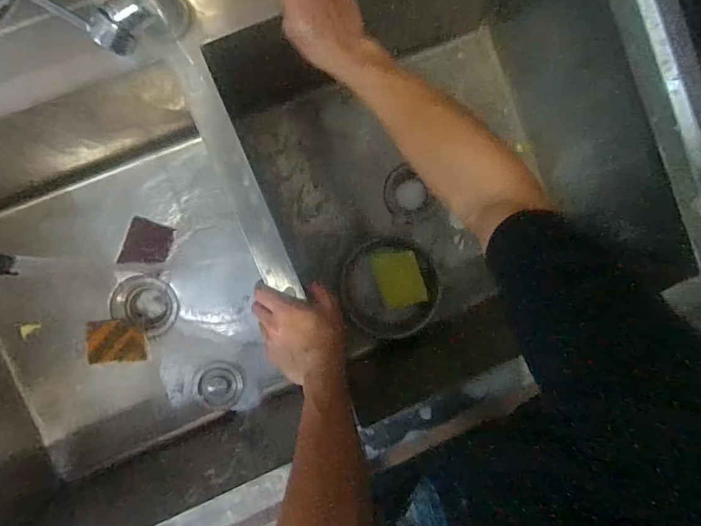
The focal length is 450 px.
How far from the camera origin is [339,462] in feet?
1.293

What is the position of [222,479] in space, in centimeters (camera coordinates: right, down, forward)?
(-22.0, 37.2, 78.5)

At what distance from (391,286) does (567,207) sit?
35.4 centimetres

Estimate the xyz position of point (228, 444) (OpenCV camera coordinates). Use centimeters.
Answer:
(-21.6, 32.1, 80.7)

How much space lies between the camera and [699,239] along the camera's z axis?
1.881 feet

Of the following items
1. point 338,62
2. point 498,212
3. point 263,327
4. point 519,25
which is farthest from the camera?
point 519,25

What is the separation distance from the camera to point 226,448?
80.5 cm

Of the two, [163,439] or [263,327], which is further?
[163,439]

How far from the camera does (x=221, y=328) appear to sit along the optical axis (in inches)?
33.09

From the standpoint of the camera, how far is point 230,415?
82.1 centimetres

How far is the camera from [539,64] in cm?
76.4

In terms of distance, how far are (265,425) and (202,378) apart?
0.466 ft

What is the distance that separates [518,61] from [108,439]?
0.978 metres

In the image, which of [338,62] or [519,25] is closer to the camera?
[338,62]

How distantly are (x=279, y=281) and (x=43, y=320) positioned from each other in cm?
52.1

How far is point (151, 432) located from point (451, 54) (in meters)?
0.910

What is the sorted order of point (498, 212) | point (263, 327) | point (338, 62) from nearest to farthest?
point (498, 212)
point (338, 62)
point (263, 327)

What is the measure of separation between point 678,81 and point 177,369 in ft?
2.913

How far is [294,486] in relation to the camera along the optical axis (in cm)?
37.6

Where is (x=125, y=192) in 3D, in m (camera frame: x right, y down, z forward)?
(-0.393, -0.124, 0.802)

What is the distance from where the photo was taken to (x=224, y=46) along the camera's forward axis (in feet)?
2.562

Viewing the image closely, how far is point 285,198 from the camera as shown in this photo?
2.760 feet

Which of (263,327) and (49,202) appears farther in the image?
(49,202)
